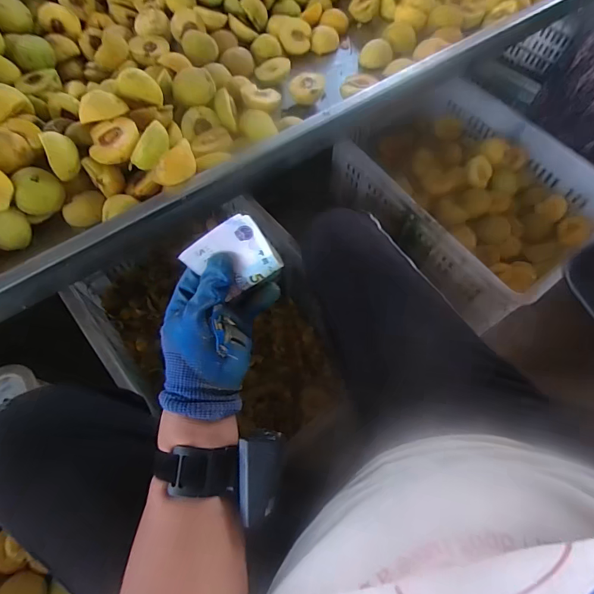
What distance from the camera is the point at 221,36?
680 millimetres

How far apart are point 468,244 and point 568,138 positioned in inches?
13.08

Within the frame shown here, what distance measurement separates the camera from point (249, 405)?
2.433ft

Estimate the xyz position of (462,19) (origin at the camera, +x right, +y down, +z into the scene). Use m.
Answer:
(0.311, -0.521, 0.696)

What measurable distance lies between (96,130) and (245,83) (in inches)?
9.82

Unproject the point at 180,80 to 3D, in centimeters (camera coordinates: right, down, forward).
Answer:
(-16.7, -31.2, 53.4)

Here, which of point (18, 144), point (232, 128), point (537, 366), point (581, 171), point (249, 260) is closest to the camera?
point (249, 260)

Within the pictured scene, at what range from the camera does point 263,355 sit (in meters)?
0.78

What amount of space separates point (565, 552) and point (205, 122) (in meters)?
0.60

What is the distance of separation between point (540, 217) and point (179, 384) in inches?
33.13

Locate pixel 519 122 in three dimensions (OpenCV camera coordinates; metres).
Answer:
(0.477, -0.375, 0.796)

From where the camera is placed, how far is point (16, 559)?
19.95 inches

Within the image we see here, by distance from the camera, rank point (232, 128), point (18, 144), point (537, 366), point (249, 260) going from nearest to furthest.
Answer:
1. point (249, 260)
2. point (18, 144)
3. point (232, 128)
4. point (537, 366)

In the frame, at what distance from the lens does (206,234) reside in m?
0.30

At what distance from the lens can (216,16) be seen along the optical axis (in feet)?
2.18

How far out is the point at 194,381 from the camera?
303 mm

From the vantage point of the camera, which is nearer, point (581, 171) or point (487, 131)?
point (581, 171)

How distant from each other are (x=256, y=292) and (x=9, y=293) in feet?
0.98

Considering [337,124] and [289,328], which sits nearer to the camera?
[337,124]

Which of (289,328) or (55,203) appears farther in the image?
(289,328)

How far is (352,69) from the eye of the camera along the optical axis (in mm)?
687

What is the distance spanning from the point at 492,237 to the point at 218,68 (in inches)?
23.70

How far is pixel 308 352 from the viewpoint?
0.81 metres
